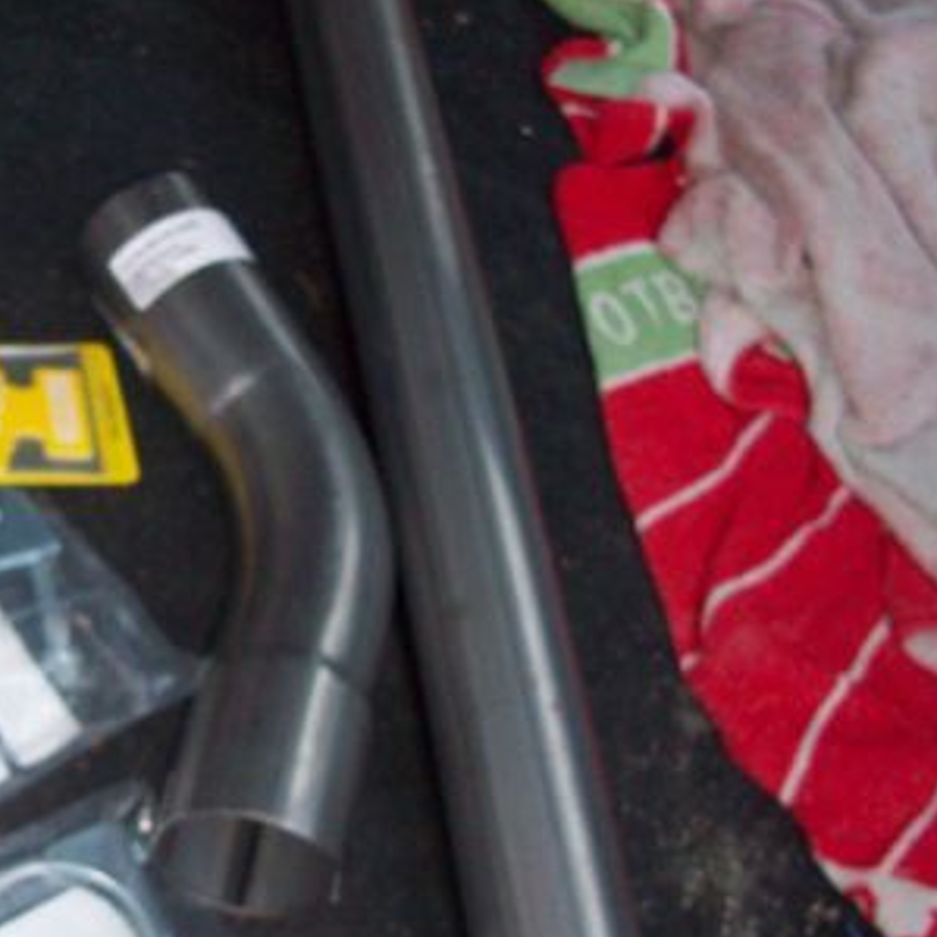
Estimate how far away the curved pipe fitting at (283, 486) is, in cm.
75.0
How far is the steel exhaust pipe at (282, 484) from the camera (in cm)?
75.0
